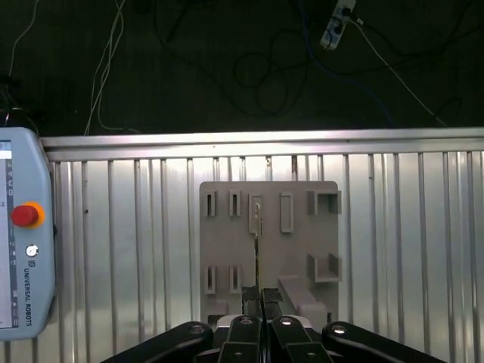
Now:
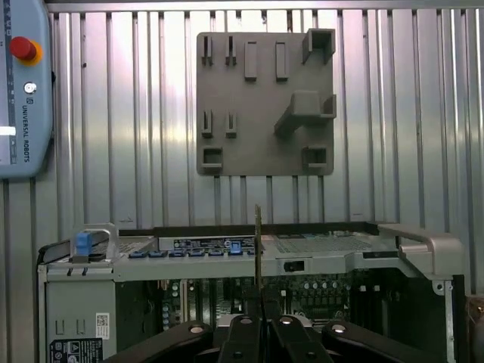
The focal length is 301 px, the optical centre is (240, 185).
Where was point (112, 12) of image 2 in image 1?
[114, 160]
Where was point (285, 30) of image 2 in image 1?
[290, 175]
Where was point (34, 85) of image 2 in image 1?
[36, 248]
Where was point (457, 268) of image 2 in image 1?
out of view
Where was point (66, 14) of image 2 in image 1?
[68, 162]
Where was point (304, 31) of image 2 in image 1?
[309, 178]
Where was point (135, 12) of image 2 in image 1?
[137, 159]
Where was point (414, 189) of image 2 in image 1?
[419, 336]
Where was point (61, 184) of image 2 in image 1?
[64, 336]
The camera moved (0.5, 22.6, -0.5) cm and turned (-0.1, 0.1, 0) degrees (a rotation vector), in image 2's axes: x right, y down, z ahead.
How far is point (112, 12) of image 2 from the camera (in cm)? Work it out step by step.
In image 1: (114, 160)
Lens distortion: small
Corrected for the turn = (114, 160) rotated by (0.1, -0.1, 0) degrees = (113, 159)
Shift in y = 159 - 12 = 147 px
Pixels from centre = 159 - 185 = -26 px
Depth = (focal length * move down - pixels from centre * move ahead) / shift = (301 * 22.6 - (-26) * (-0.5)) / 147 = (6802.6 - 13) / 147 = 6789.6 / 147 = 46.2 cm
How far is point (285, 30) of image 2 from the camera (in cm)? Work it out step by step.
In image 1: (290, 175)
Lens distortion: small
Corrected for the turn = (290, 175) rotated by (0.1, -0.1, 0) degrees = (289, 174)
Shift in y = 174 - 30 = 144 px
Pixels from centre = 174 - 185 = -11 px
Depth = (focal length * move down - pixels from centre * move ahead) / shift = (301 * 22.6 - (-11) * (-0.5)) / 144 = (6802.6 - 5.5) / 144 = 6797.1 / 144 = 47.2 cm
